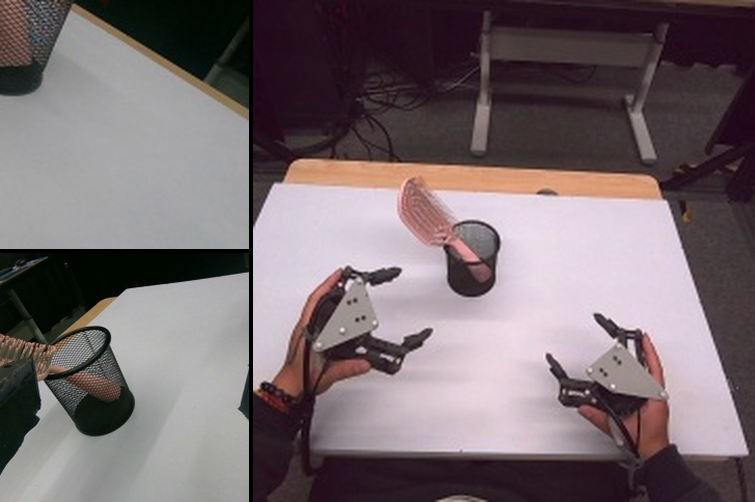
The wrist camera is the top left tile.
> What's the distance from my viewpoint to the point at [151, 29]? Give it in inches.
70.9 in
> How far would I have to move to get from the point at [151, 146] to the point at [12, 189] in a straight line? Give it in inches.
5.1 in
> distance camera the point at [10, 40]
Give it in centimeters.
25.3 cm
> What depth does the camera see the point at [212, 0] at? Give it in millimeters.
1665 mm
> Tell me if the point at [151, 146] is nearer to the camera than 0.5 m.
yes
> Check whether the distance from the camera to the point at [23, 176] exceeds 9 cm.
yes
